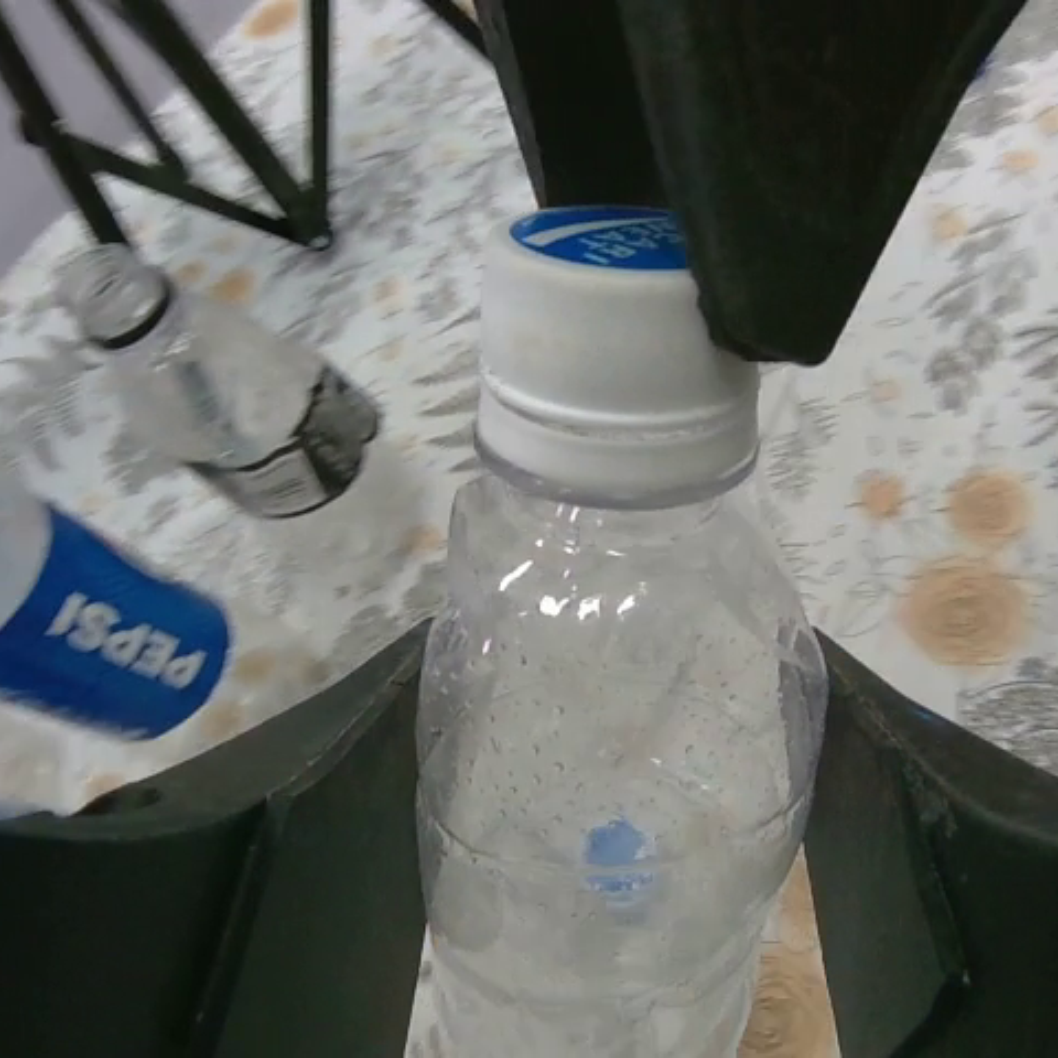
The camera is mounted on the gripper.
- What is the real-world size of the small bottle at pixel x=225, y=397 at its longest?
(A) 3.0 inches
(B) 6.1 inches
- (B) 6.1 inches
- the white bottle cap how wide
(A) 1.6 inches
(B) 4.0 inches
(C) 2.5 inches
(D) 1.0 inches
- (D) 1.0 inches
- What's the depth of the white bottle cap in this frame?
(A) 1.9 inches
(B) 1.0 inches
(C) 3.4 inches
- (C) 3.4 inches
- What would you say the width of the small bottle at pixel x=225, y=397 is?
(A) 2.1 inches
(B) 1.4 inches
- (A) 2.1 inches
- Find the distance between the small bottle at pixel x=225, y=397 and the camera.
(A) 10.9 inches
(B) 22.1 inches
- (A) 10.9 inches
